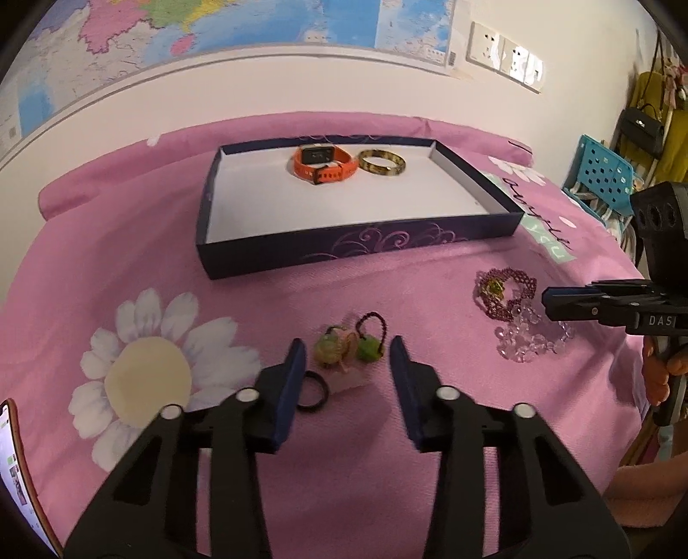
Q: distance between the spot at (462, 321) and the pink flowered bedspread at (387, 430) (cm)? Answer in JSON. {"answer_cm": 8.9}
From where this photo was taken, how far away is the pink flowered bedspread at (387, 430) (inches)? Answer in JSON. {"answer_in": 4.5}
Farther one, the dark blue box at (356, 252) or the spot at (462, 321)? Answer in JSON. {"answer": "dark blue box at (356, 252)"}
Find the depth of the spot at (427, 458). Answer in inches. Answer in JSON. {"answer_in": 4.1}
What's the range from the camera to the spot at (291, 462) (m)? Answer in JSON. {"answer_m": 0.100}
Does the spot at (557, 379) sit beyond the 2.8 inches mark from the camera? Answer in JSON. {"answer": true}
